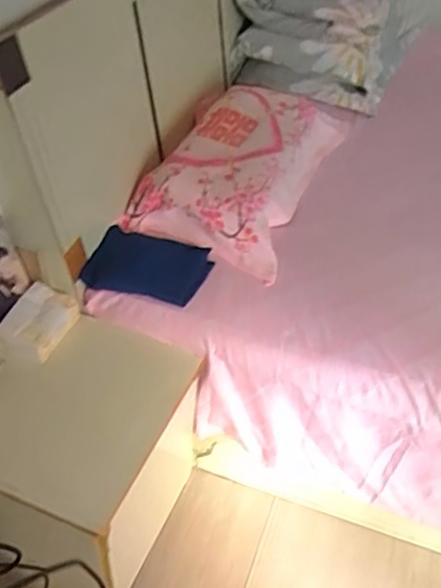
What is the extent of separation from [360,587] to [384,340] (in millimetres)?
595

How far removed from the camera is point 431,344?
112.4cm

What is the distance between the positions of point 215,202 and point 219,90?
51.7 cm

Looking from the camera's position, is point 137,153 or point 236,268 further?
point 137,153

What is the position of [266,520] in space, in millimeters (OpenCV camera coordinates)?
(109, 539, 1367)

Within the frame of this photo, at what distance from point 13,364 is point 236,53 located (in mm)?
1046

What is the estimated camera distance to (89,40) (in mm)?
1225

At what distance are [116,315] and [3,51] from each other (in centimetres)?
46.5

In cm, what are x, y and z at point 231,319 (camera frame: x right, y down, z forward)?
(2.1, 4.8, 110.0)

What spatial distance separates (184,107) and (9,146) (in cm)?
72.9

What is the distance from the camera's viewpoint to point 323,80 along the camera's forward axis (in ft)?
5.179

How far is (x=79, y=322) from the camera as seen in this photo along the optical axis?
1.146 m

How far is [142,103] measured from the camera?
128.6 cm

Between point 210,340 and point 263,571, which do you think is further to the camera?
point 263,571

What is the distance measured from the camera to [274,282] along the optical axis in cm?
115.3

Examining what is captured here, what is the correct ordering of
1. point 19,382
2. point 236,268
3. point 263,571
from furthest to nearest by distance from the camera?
point 263,571 > point 236,268 > point 19,382

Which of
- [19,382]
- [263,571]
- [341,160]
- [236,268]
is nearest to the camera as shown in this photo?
[19,382]

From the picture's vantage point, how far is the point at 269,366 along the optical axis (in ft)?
3.491

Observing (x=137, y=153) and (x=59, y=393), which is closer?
(x=59, y=393)

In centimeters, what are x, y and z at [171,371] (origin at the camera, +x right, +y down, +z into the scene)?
(-9.0, 14.1, 107.3)

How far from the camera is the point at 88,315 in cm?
114.4

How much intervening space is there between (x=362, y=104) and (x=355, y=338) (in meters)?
0.738

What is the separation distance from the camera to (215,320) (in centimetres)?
109.7
